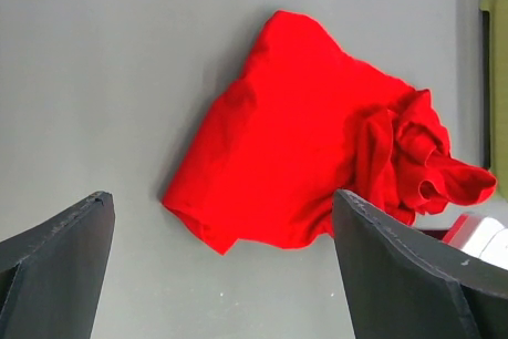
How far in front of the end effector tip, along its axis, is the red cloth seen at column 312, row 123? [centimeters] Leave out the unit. 21.6
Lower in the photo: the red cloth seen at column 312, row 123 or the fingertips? the fingertips
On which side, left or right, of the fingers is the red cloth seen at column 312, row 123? right
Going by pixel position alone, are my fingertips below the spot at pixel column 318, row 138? yes
